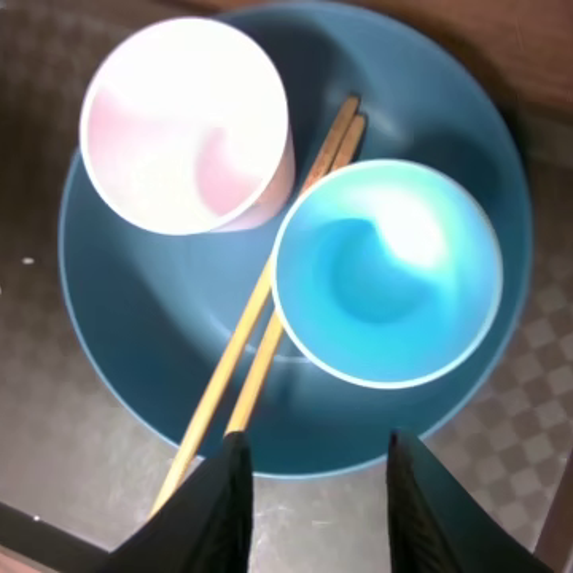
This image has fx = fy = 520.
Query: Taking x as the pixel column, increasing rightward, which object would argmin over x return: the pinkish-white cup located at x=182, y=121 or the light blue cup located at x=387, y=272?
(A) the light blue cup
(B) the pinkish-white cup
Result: B
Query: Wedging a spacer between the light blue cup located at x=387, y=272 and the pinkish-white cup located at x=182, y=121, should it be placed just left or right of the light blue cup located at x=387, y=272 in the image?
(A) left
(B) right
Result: A
